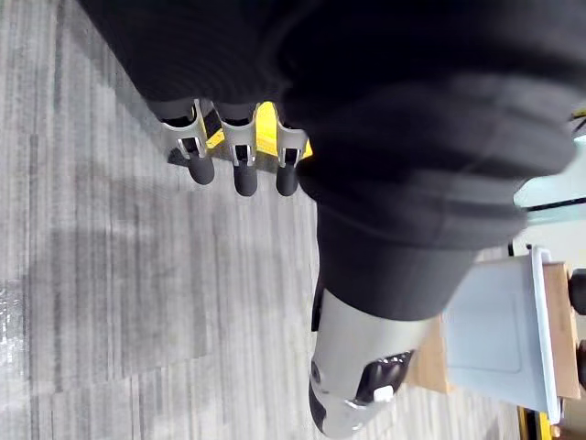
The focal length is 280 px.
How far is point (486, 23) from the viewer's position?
38 mm

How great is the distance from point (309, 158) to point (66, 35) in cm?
69.7

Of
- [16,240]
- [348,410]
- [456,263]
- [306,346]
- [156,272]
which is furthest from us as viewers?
[306,346]

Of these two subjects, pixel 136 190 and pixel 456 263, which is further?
pixel 136 190

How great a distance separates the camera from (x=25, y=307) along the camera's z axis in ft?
1.38

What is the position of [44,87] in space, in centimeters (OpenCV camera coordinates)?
(-43.3, -24.4, 46.7)

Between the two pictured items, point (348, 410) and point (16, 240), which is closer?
point (348, 410)

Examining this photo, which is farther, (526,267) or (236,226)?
(526,267)

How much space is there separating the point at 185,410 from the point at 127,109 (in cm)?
60.4

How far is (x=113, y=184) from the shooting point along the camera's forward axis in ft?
1.69

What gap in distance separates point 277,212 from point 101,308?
0.45 metres

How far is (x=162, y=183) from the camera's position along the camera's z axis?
57.4cm

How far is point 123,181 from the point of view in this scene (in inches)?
20.79

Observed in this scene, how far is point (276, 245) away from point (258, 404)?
1.252 feet

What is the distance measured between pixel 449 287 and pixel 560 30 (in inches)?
2.02

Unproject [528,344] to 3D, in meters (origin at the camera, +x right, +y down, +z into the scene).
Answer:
(0.779, 0.384, 0.933)

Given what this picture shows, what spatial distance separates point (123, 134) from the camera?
53.8 centimetres

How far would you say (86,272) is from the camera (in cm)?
47.6

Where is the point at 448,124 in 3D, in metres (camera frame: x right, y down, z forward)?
(0.025, -0.018, 0.047)

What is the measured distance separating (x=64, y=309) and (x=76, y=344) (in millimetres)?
61

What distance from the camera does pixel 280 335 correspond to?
72.1 cm

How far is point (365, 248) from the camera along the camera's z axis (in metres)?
0.06

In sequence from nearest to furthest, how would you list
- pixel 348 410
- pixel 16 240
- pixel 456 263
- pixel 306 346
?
pixel 456 263
pixel 348 410
pixel 16 240
pixel 306 346
